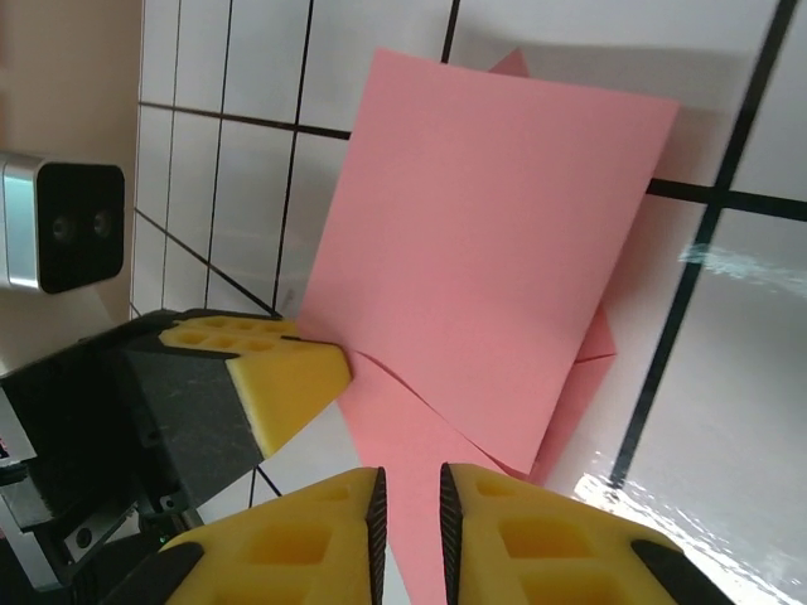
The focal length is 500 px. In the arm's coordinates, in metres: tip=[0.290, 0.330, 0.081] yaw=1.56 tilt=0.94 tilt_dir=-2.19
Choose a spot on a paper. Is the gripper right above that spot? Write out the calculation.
Paper: pixel (492, 189)
Spot straight below the gripper: (599, 430)
Error right in the picture ≈ -0.018 m
Error up in the picture ≈ 0.067 m
Picture right, in the arm's axes = (cos(yaw), sin(yaw)) = (cos(1.56), sin(1.56)) = (0.011, 1.000)
Picture up, in the arm's axes = (-sin(yaw), cos(yaw)) = (-1.000, 0.011)
Move = error right × picture right + error up × picture up = -0.018 × (0.011, 1.000) + 0.067 × (-1.000, 0.011) = (-0.067, -0.017) m
New position = tip + move = (0.290, 0.330) + (-0.067, -0.017) = (0.223, 0.313) m
Length of the move = √((-0.067)² + (-0.017)²) = 0.069 m
Lined up (within 0.02 m)? 0.069 ≥ 0.02, so no
